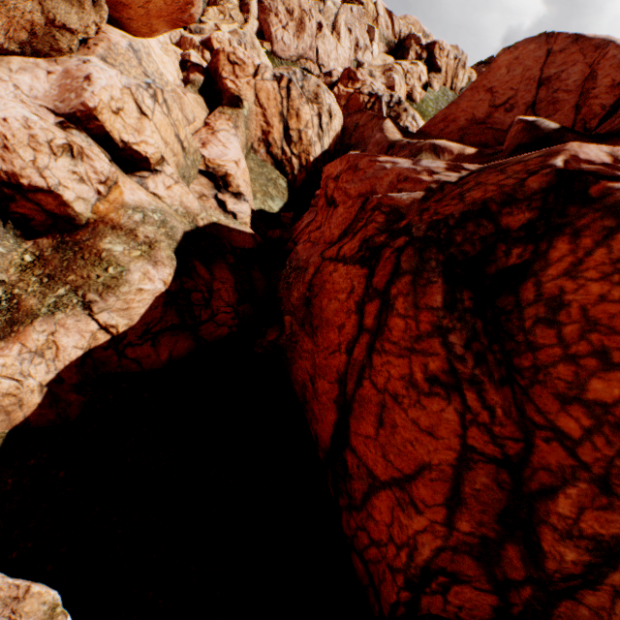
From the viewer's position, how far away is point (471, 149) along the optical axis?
2044cm

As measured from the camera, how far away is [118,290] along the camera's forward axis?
11.1 m

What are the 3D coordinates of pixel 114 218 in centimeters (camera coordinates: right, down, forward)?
(-761, -357, 1209)

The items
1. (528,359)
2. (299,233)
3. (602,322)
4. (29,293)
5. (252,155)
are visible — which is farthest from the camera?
(252,155)

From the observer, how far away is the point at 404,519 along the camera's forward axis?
7.71 m

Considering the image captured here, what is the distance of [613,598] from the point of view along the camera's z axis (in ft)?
19.8

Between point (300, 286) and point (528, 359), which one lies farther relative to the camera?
point (300, 286)

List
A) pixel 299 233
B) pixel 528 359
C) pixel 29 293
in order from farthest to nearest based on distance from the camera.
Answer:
1. pixel 299 233
2. pixel 29 293
3. pixel 528 359

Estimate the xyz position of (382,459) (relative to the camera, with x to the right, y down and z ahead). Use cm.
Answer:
(193, 401, 830)

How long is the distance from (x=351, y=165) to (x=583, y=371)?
10353 mm

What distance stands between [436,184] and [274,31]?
117 feet

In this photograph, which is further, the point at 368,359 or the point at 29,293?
the point at 29,293

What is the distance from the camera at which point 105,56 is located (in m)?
12.9

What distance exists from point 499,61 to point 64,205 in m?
35.0

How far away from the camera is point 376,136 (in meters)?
25.0

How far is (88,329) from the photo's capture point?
425 inches

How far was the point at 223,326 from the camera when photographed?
13.7 meters

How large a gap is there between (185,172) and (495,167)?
15241mm

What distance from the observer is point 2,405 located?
8.52 metres

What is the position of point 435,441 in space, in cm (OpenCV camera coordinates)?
(288, 301, 711)

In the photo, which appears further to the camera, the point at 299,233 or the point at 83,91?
the point at 299,233

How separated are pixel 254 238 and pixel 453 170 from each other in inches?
428

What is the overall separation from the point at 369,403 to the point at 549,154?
796cm
